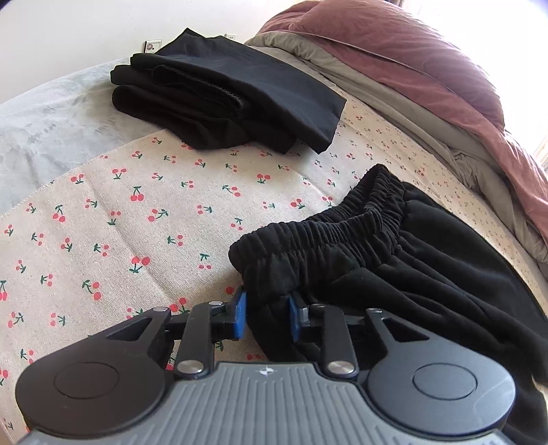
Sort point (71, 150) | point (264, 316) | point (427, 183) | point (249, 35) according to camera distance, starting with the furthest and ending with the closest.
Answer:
point (249, 35) → point (427, 183) → point (71, 150) → point (264, 316)

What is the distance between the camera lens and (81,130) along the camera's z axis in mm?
216

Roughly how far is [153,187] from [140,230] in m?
0.046

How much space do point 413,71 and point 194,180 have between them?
626 mm

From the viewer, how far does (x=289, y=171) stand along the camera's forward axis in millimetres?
278

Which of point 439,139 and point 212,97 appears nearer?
point 212,97

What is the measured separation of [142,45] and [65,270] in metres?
1.150

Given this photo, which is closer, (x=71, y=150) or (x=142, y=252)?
(x=142, y=252)

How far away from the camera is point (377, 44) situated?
475 millimetres

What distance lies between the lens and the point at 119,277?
158 millimetres

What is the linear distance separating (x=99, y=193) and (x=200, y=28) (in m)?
1.272

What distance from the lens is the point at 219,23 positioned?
994mm

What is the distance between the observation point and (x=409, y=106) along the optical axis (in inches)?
19.24

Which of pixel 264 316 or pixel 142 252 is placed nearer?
pixel 264 316

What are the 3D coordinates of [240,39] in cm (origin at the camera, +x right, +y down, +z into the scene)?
(-15.1, -113.9, 116.8)

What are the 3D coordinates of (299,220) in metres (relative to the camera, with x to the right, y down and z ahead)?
(0.032, -0.013, 0.240)

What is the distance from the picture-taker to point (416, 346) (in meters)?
0.063

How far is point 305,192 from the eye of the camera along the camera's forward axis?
0.264 m

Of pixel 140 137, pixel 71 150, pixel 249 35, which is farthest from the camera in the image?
pixel 249 35

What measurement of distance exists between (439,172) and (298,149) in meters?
0.345

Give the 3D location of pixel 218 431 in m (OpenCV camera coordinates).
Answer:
(-0.010, 0.039, 0.039)

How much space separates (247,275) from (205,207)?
3.45 inches

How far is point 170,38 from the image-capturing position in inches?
34.33
